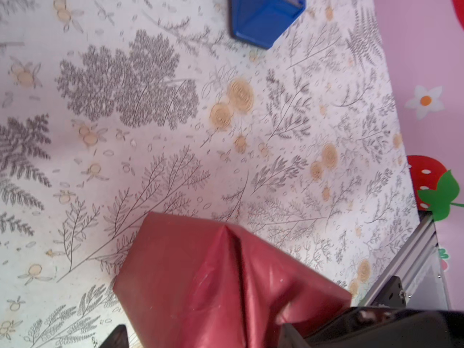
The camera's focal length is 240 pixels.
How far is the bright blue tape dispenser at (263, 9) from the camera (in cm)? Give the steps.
Physical span ≈ 8.1 cm
Edges: (230, 9), (304, 9)
Span in the image = 304 − 230 = 74 px
Distance from the camera = focal length × physical span / span in the image = 240 × 8.1 / 74 = 26.3 cm
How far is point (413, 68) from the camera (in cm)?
49.2
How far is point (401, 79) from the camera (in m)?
0.512
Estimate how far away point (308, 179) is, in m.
0.357
